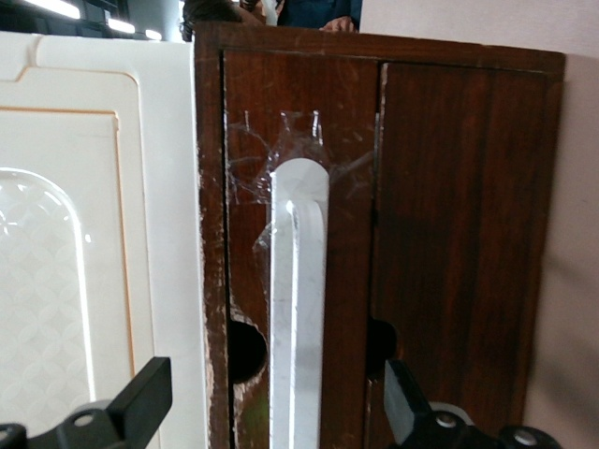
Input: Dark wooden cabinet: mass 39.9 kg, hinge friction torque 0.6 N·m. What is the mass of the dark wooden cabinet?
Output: 39.9 kg
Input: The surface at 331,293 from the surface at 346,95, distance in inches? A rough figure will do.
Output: ~4 inches
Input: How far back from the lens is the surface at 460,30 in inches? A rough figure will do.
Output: ~12 inches
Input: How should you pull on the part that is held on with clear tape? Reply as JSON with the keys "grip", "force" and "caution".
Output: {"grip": "close the jaws around the upright bar", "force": "gentle, steady pull", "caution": "the tape may give way, so stop if the bar starts to come loose"}
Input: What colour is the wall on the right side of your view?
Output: Pale pinkish beige
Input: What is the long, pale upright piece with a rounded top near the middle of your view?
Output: A door handle
